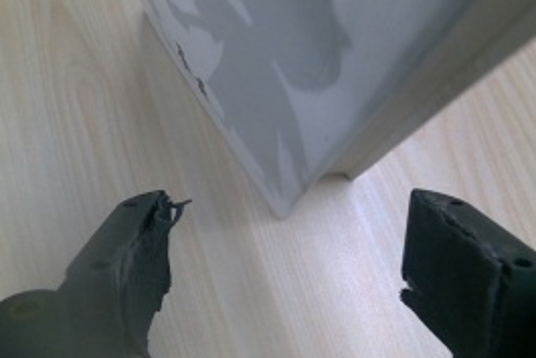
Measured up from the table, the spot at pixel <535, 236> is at 0.0 cm.
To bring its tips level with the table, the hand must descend 12.1 cm.
